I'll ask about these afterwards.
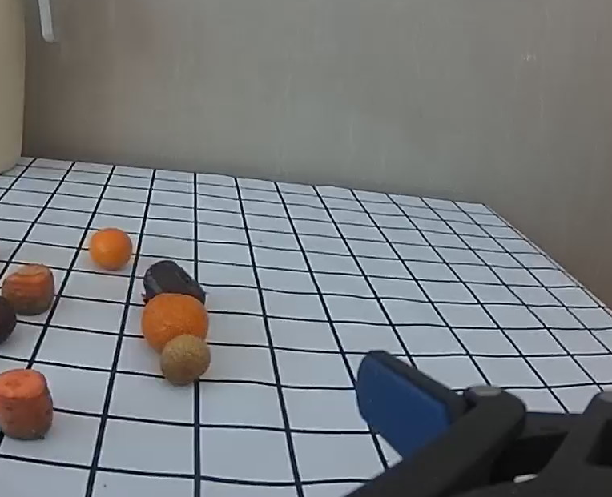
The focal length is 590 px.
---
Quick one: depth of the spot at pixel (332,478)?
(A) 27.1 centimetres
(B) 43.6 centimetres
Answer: A
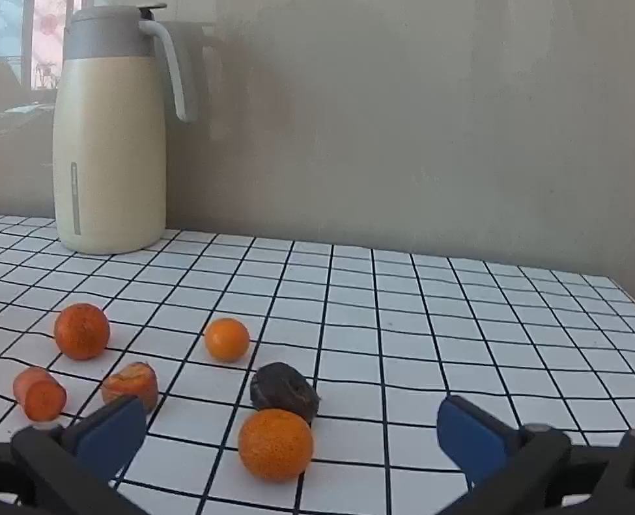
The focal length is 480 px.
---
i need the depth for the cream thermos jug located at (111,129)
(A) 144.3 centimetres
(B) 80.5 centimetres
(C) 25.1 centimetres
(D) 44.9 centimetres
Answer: D
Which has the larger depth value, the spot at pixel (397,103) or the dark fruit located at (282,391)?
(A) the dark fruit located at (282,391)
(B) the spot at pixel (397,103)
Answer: B
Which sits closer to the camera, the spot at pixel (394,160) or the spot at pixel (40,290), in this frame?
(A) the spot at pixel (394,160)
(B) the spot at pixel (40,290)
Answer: B
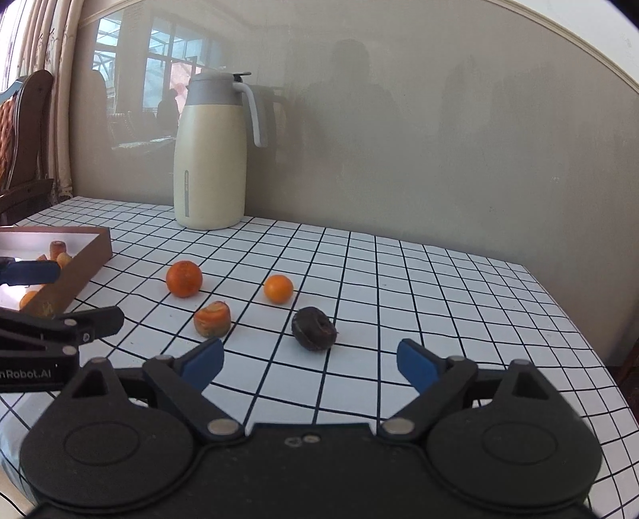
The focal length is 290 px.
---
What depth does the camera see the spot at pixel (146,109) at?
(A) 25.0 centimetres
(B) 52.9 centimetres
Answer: B
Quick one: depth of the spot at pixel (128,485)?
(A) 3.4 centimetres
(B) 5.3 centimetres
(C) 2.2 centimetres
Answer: A
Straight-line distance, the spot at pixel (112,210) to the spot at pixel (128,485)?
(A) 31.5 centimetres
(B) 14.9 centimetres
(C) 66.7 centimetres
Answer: C
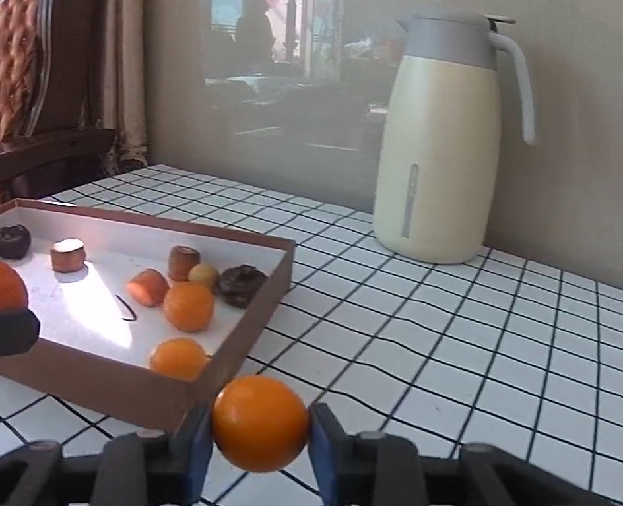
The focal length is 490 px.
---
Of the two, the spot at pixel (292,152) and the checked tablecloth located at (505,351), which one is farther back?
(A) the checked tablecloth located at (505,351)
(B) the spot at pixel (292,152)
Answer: B
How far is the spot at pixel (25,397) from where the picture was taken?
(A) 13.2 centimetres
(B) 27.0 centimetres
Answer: B
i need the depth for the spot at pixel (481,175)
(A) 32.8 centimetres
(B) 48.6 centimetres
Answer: B
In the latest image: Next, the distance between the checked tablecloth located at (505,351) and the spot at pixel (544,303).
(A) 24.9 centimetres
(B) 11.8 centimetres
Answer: B
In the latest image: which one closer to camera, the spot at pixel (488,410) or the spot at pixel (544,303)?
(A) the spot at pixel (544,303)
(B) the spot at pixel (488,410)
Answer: B
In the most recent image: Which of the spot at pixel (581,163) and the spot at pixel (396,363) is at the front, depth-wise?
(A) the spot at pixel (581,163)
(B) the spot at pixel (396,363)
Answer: B
